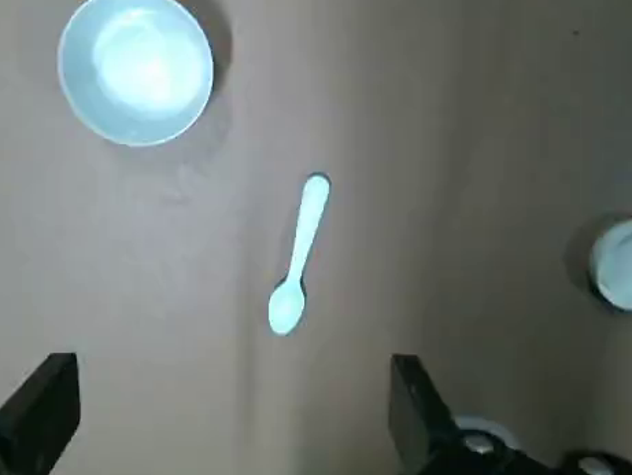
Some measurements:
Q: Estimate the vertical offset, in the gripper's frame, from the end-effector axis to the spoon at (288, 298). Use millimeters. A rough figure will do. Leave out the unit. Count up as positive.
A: -99
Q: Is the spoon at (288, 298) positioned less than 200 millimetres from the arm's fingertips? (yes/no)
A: No
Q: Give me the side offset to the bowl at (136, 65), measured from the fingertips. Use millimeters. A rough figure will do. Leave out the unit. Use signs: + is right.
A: -106
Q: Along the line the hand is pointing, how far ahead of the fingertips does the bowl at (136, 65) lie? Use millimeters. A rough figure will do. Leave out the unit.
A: 308
